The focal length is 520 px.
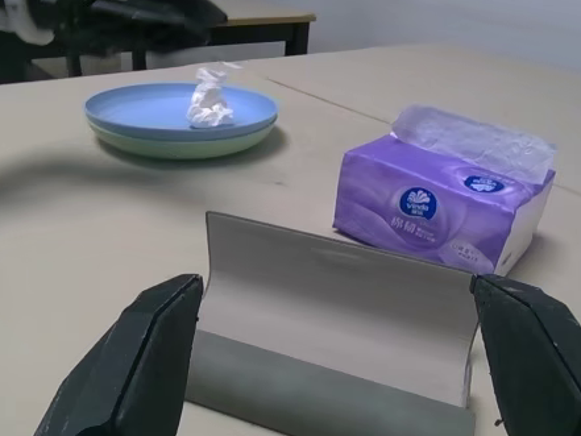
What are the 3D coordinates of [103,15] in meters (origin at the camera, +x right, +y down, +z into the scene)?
(-0.120, -0.130, 0.339)

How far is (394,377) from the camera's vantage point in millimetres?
255

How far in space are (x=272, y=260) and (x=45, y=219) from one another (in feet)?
0.604

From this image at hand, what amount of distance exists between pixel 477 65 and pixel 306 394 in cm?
99.8

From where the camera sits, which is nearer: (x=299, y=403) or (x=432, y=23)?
(x=299, y=403)

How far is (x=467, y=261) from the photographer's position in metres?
0.324

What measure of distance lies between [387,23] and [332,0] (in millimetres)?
244

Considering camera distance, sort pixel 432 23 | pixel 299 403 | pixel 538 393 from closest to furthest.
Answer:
pixel 538 393
pixel 299 403
pixel 432 23

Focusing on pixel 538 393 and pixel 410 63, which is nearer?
pixel 538 393

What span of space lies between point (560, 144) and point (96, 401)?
664 millimetres

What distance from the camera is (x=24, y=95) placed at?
62.5cm

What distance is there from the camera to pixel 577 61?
1.275 metres

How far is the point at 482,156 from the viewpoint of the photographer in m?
0.346

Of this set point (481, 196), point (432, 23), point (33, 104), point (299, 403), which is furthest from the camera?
point (432, 23)

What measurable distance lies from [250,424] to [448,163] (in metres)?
0.214

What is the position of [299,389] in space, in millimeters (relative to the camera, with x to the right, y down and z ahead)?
(4, 73, 217)

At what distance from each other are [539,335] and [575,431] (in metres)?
0.019

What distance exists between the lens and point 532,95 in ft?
2.818

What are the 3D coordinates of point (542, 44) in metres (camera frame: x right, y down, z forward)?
(0.633, -0.436, 1.335)

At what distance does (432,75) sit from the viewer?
36.65 inches

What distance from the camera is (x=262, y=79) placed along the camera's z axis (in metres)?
0.798

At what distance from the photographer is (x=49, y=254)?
327 millimetres
